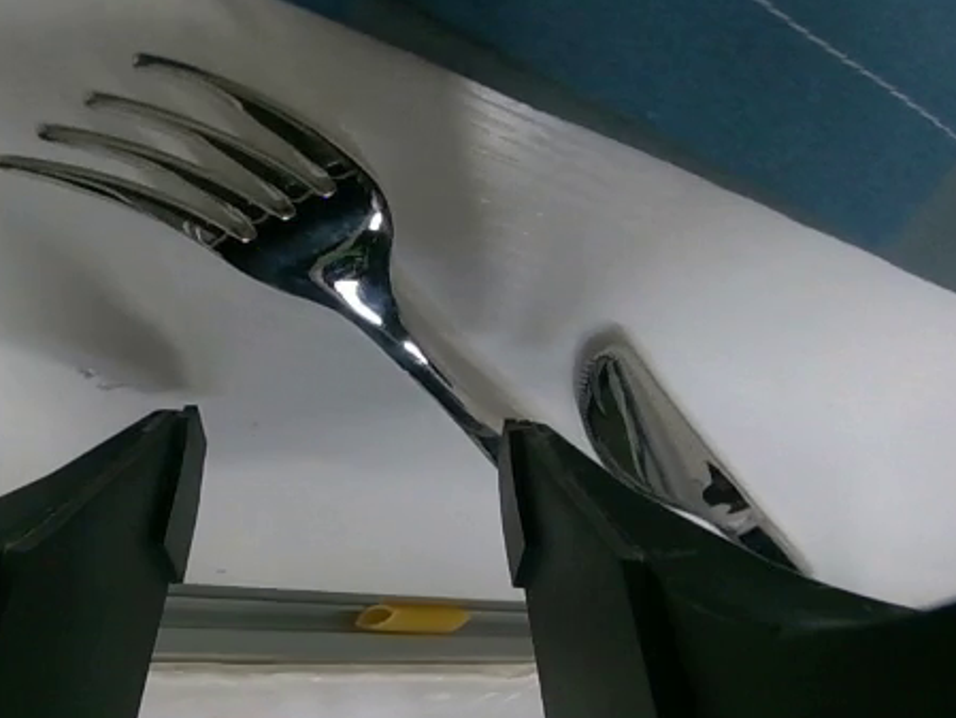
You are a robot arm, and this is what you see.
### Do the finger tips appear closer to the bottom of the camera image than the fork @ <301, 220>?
yes

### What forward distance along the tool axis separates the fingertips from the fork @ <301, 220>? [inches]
0.3 inches

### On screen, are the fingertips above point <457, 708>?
yes

